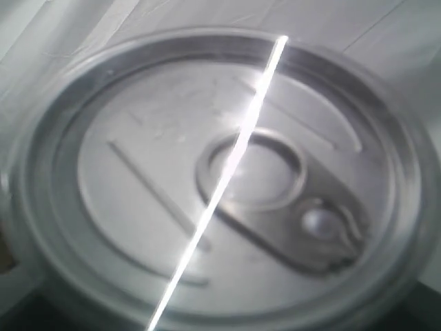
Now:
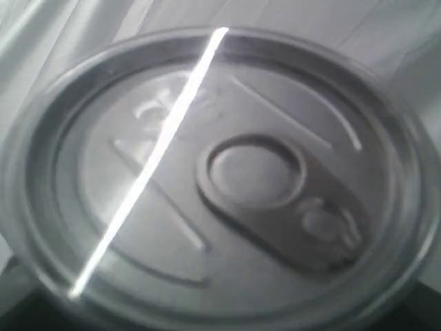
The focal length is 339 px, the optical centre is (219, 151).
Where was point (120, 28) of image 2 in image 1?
out of view
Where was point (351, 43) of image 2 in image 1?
[388, 29]
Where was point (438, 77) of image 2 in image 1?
out of view
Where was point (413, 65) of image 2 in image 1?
out of view
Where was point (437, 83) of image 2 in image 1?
out of view
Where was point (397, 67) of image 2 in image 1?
[434, 64]
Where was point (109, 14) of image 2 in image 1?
out of view
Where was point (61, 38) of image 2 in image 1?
out of view
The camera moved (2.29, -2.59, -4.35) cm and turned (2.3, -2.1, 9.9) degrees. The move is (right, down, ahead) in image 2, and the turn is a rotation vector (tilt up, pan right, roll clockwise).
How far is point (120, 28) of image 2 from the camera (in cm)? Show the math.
In image 1: out of view, so can't triangulate
Depth ≈ 78.0 cm
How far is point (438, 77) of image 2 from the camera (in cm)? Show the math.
In image 1: out of view, so can't triangulate
Depth ≈ 46.0 cm
